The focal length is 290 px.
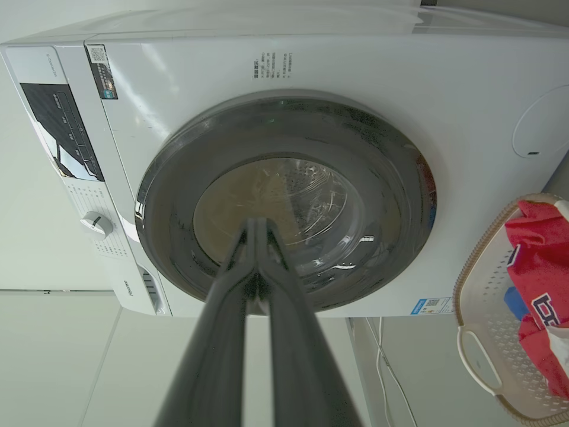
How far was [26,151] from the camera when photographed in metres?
0.88

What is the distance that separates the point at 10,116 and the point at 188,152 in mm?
866

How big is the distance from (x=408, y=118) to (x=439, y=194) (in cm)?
16.1

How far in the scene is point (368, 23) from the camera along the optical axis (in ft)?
1.36

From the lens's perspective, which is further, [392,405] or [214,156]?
[392,405]

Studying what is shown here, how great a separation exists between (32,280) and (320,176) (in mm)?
1539

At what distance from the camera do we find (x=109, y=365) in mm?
1065

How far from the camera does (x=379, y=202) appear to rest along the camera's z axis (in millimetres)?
474

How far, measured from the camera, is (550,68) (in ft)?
1.31

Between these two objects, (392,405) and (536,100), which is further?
(392,405)

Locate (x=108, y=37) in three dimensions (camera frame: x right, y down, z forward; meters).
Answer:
(-0.213, -0.214, 0.326)

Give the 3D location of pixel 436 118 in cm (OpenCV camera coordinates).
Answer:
(20.9, -13.2, 42.5)

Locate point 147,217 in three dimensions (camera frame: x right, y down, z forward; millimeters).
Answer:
(-212, 5, 434)

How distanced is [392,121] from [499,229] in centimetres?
24.7

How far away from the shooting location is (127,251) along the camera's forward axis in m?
0.55

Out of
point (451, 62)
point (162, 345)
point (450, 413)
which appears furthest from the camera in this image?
point (162, 345)

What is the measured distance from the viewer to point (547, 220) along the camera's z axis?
0.42 metres

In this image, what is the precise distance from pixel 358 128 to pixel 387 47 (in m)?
0.10

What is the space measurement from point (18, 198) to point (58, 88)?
3.115ft

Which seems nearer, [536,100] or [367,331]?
[536,100]

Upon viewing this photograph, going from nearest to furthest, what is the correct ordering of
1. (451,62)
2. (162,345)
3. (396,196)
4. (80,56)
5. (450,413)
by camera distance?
(80,56)
(451,62)
(396,196)
(450,413)
(162,345)

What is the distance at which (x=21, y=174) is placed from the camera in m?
0.92

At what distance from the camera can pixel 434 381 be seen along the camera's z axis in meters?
0.92
